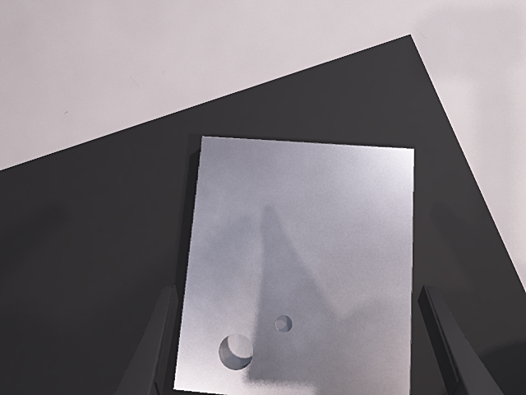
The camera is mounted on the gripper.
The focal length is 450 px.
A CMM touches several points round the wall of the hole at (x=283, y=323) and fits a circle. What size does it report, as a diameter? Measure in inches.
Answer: 0.3 inches
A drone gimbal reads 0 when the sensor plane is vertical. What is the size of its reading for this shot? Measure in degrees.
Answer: 78°
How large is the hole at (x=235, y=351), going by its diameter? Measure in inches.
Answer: 0.6 inches
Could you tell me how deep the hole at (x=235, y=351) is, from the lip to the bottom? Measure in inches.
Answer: 0.4 inches
